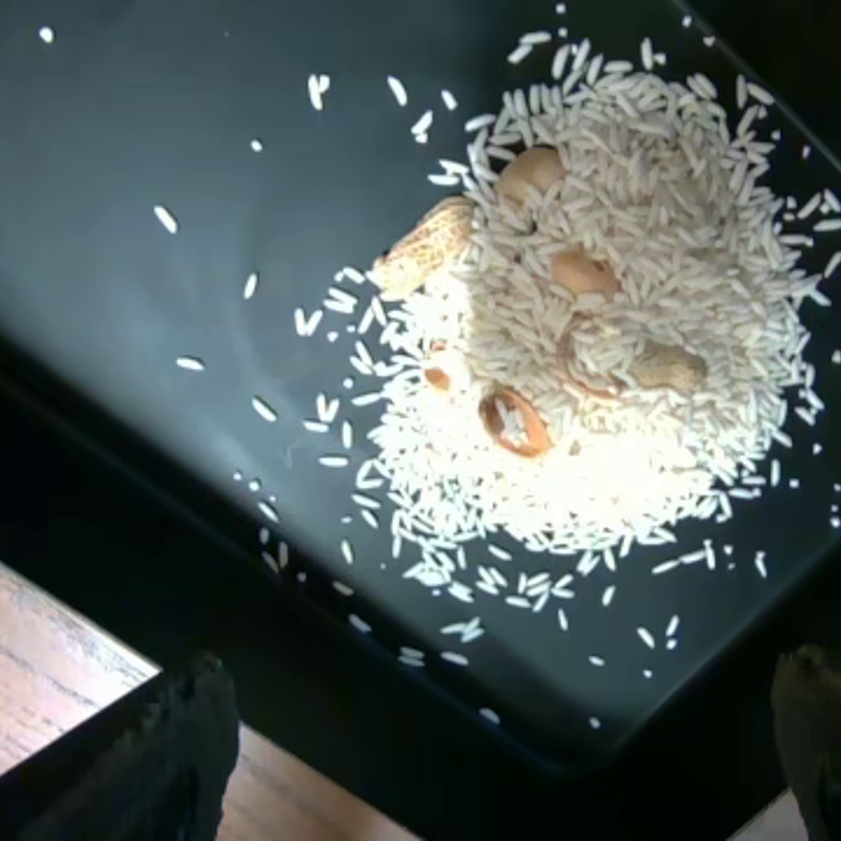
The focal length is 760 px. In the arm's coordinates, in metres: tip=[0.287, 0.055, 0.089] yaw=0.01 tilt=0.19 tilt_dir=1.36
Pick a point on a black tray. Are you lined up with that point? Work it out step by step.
Black tray: at (26, 190)
Spot straight below the gripper: (482, 458)
Error right in the picture ≈ -0.103 m
Error up in the picture ≈ 0.062 m
Picture right, in the arm's axes = (cos(yaw), sin(yaw)) = (cos(0.01), sin(0.01)) = (1.000, 0.010)
Picture up, in the arm's axes = (-sin(yaw), cos(yaw)) = (-0.010, 1.000)
Move = error right × picture right + error up × picture up = -0.103 × (1.000, 0.010) + 0.062 × (-0.010, 1.000) = (-0.104, 0.061) m
New position = tip + move = (0.287, 0.055) + (-0.104, 0.061) = (0.183, 0.116) m
Length of the move = √((-0.104)² + 0.061²) = 0.121 m
Lined up (within 0.02 m)? 0.121 ≥ 0.02, so no
